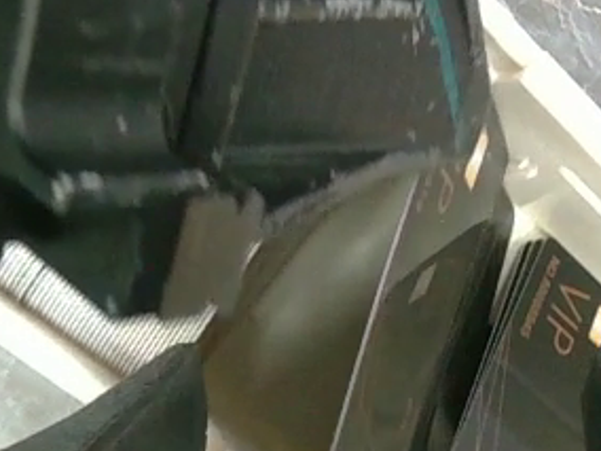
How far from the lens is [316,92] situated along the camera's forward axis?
107mm

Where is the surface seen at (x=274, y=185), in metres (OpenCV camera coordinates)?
(-0.003, -0.004, 0.102)

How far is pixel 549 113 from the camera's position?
0.581ft

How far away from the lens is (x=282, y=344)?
0.17 meters

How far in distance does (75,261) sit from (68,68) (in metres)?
0.01

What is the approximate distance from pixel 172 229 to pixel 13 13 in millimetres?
15

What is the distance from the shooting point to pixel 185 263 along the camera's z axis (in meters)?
0.06

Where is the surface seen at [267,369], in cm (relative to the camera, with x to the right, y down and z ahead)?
(-0.6, 2.7, 17.2)

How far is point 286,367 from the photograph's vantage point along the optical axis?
173 mm

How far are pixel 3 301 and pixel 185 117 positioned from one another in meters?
0.09

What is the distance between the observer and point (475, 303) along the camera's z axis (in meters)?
0.20

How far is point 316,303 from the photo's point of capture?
0.572ft

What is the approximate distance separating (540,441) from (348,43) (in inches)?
5.15

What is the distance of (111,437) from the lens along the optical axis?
104 millimetres

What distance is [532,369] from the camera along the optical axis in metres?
0.21

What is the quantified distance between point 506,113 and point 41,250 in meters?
0.14

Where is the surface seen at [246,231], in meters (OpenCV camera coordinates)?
(-0.004, 0.000, 0.065)
